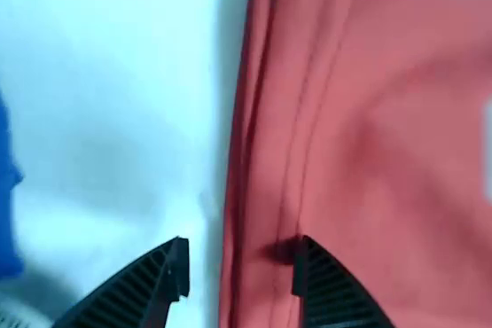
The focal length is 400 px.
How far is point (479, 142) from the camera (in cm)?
13.3
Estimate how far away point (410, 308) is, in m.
0.150
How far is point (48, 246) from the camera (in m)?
0.137
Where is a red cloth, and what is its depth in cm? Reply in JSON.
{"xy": [364, 83], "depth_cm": 12.4}
